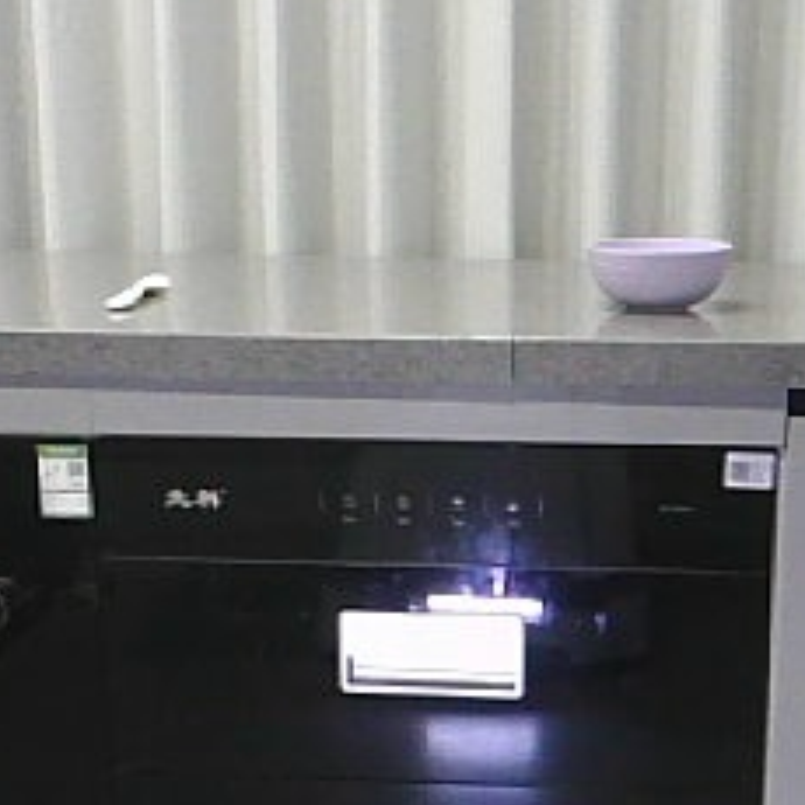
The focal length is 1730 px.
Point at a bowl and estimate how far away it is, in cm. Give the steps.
Location: (659, 274)
Opposite edges: (596, 274), (722, 274)
Size in the image = 722 - 596 = 126 px
Actual size: about 11.0 cm
Depth = focal length * actual size / size in the image = 1730 * 11.0 / 126 = 151.0 cm
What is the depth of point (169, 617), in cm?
151.7
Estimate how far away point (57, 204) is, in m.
2.046
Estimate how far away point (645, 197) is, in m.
2.005
